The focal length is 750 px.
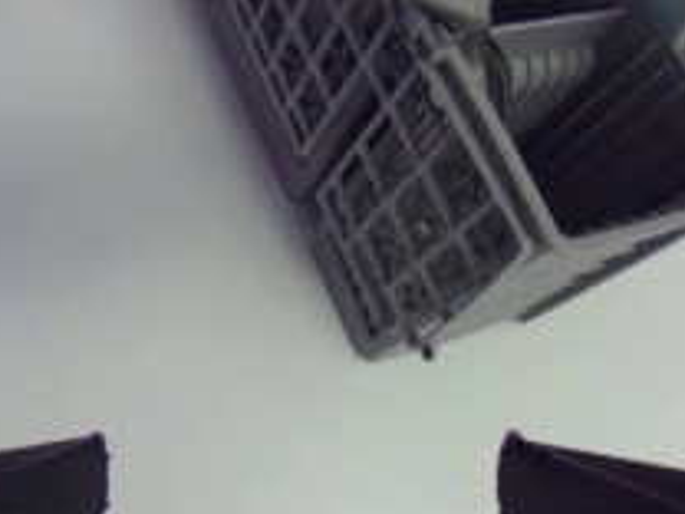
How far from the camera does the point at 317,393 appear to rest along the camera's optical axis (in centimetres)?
24.5

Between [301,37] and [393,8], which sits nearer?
[393,8]

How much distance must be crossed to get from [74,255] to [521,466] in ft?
0.59

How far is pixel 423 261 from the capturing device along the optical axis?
0.19m

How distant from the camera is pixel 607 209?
0.22m

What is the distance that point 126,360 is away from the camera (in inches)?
9.00

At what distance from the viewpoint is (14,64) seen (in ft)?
0.82

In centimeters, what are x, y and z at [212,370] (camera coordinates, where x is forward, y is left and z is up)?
(23.6, 4.2, -3.7)

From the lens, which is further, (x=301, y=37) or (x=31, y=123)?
(x=31, y=123)

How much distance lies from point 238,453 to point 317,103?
0.362ft

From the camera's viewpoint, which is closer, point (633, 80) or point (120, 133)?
point (633, 80)

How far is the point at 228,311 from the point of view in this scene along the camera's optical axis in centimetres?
24.5

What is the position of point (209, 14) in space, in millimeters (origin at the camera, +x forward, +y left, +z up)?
(278, 51, 94)

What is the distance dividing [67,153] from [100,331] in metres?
0.07

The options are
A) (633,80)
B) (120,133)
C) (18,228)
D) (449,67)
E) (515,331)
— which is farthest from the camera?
(515,331)

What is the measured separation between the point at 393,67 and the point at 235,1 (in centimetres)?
9.0

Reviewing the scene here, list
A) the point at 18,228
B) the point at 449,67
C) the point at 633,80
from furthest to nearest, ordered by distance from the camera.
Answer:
the point at 18,228
the point at 633,80
the point at 449,67

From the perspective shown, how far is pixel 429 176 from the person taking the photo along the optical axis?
0.576ft

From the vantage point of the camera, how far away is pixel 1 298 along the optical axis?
0.22 m

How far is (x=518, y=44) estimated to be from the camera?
0.603 ft

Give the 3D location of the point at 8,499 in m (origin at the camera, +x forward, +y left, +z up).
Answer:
(0.076, 0.038, -0.028)

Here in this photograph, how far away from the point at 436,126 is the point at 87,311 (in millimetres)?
129

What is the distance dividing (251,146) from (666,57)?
0.15 metres
